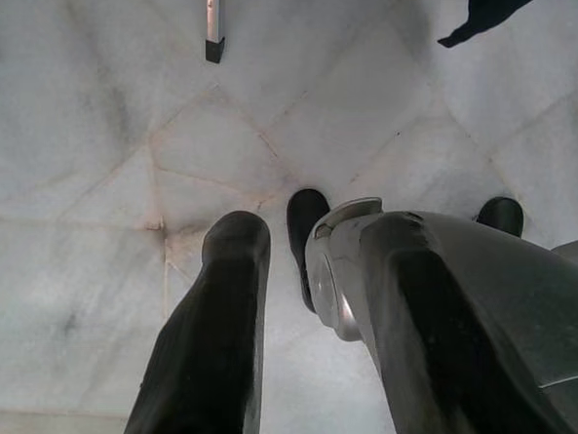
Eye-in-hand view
Query: How far is the point at (299,308) from where the picture was taken in centimeters?
Result: 61.4 cm
Query: depth from camera for the point at (64,37)
(in centimeters)
Result: 57.3 cm
Query: What's the camera depth reading for the point at (119,249) in centimeters?
Result: 60.4 cm
Query: Camera distance of the point at (109,46) in centimeters?
Result: 57.5 cm
